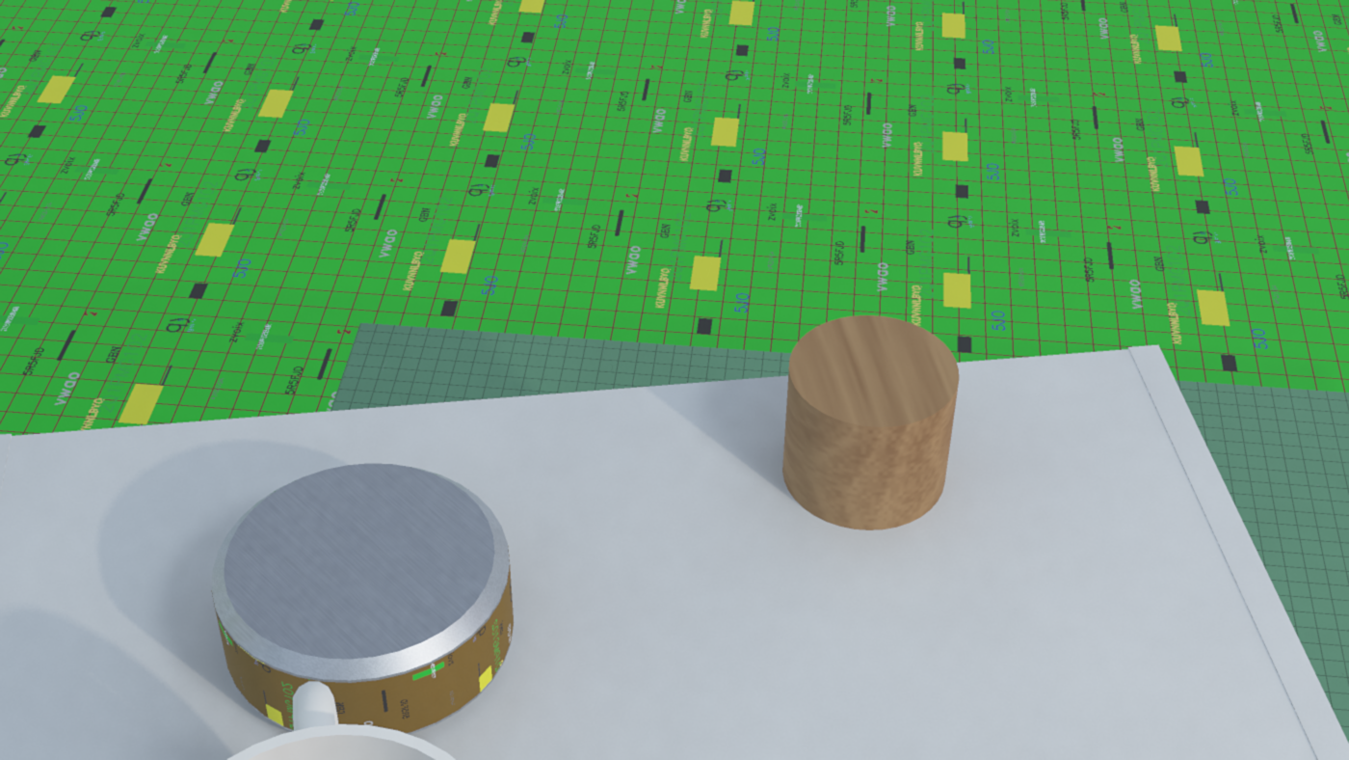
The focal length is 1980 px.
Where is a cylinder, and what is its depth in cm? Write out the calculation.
Location: (868, 421)
Endpoints: (863, 530), (877, 315)
Size in the image = sqrt((877 - 863)^2 + (530 - 315)^2) = 215 px
Actual size: about 6.9 cm
Distance from the camera = focal length * actual size / size in the image = 1980 * 6.9 / 215 = 63.5 cm
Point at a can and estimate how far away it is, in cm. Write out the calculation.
Location: (366, 596)
Endpoints: (212, 594), (511, 601)
Size in the image = sqrt((511 - 212)^2 + (601 - 594)^2) = 299 px
Actual size: about 8.4 cm
Distance from the camera = focal length * actual size / size in the image = 1980 * 8.4 / 299 = 55.6 cm
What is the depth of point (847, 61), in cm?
261.2
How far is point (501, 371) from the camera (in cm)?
121.3
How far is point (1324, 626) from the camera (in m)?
1.064
